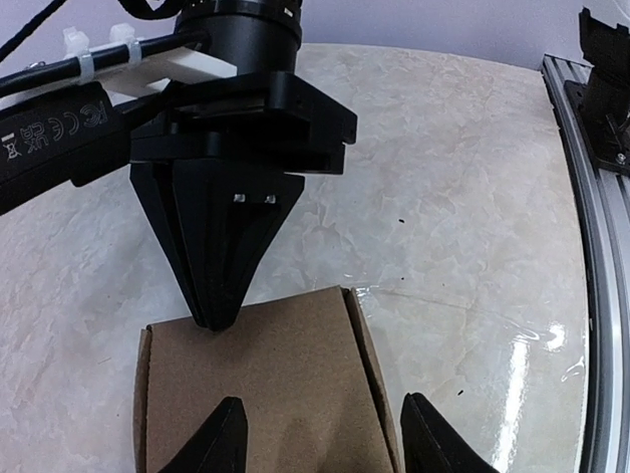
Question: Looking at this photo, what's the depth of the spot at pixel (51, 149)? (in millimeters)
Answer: ~69 mm

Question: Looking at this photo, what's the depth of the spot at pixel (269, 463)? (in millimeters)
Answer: ~114 mm

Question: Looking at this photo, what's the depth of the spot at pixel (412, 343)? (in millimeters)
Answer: ~206 mm

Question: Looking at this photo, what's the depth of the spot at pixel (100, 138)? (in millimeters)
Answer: ~81 mm

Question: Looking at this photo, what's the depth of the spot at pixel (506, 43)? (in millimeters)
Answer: ~479 mm

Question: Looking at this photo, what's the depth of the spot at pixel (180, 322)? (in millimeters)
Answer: ~164 mm

